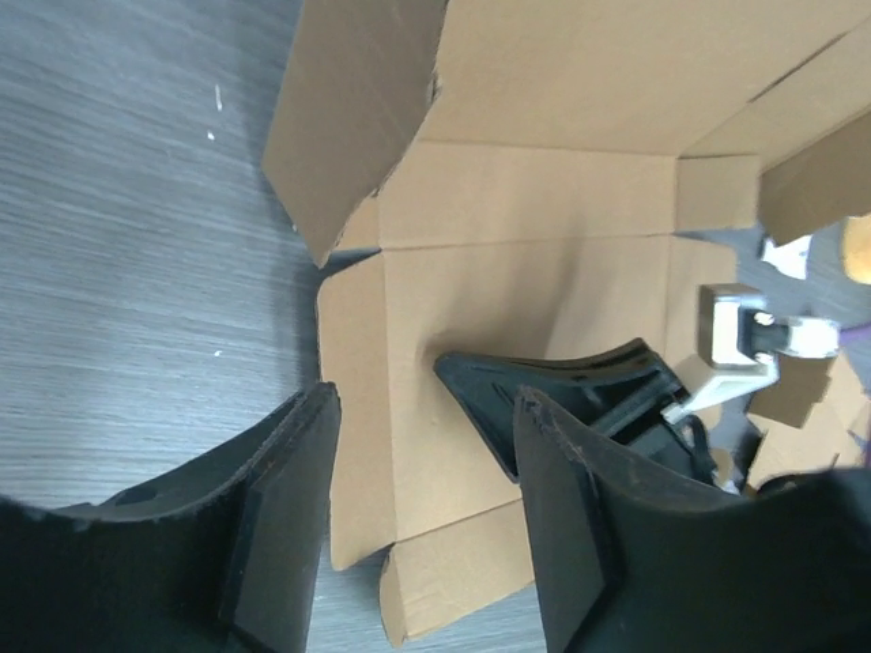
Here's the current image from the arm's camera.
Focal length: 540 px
Robot, is the box @ (521, 150) under 500 millimetres from your finger tips? Reply YES or NO.
=> YES
